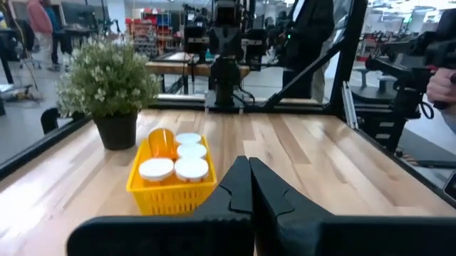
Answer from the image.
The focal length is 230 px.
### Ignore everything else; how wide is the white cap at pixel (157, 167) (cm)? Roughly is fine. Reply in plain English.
Around 4 centimeters across.

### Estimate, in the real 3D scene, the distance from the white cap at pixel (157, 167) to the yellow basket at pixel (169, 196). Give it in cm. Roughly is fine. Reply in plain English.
~4 centimeters

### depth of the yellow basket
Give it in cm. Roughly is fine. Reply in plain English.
Close to 30 centimeters.

